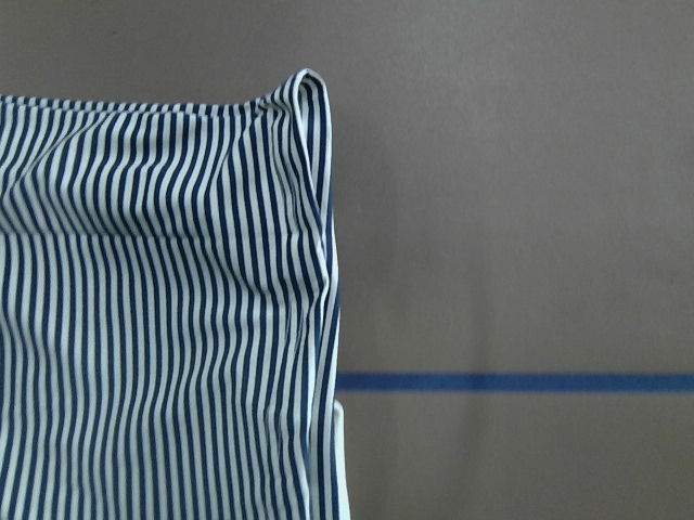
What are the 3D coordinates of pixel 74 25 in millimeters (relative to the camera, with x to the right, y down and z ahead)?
(-146, -124, 266)

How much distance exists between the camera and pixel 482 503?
0.25 meters

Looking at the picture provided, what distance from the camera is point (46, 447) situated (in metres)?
0.25

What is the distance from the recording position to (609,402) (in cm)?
25.0

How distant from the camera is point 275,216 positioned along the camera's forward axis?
0.24 m

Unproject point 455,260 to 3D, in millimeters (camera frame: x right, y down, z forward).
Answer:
(55, 1, 256)

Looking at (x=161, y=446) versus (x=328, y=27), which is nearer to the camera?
(x=161, y=446)

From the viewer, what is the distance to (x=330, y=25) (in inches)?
10.50

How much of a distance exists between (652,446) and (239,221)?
0.23m

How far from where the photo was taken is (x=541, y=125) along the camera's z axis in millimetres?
262

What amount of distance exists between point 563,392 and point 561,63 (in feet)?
0.56

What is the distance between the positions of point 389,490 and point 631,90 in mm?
241

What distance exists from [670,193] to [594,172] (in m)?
0.04

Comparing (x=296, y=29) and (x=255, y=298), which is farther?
(x=296, y=29)

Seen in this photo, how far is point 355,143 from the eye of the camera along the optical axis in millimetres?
262

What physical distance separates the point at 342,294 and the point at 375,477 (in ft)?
0.30

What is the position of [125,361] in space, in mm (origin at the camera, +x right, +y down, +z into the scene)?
(-111, 51, 248)

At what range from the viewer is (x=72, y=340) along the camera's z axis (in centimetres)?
24.8

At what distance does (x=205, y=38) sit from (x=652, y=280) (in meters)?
0.26

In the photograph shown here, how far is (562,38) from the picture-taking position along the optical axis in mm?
266
